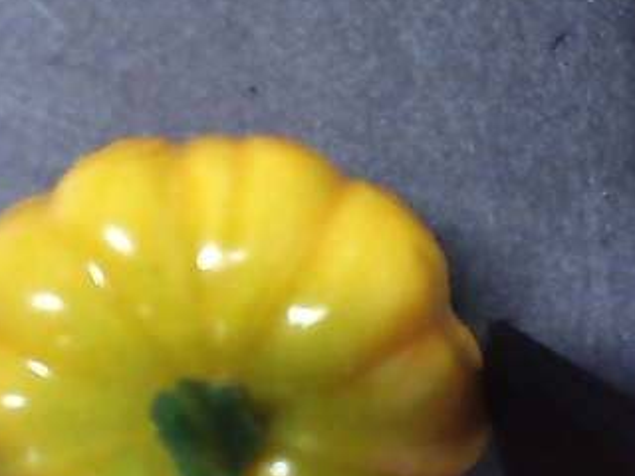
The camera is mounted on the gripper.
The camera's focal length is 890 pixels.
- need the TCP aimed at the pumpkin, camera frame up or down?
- Up
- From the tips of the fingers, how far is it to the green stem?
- 2.5 cm
